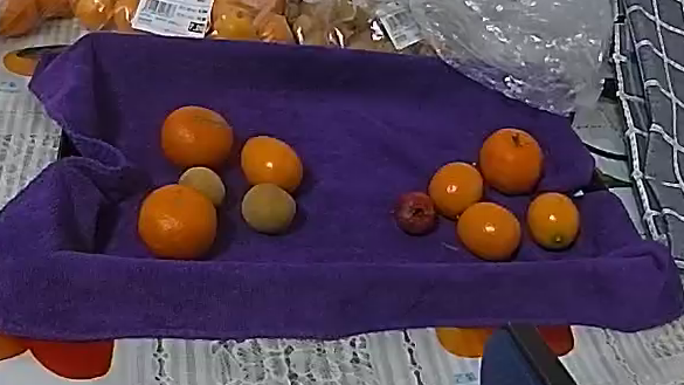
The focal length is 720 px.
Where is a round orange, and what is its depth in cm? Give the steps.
Position in the image: (174, 219)
Edge pixels: (138, 221), (216, 221)
Span in the image = 216 - 138 = 78 px
True span ≈ 4.0 cm
Distance from the camera = focal length * true span / span in the image = 720 * 4.0 / 78 = 36.9 cm
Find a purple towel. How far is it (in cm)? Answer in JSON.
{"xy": [375, 123], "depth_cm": 48.8}
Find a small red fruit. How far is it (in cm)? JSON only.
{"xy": [414, 213], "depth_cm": 40.1}
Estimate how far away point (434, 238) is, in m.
0.403
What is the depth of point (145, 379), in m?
0.312
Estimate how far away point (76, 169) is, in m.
0.374
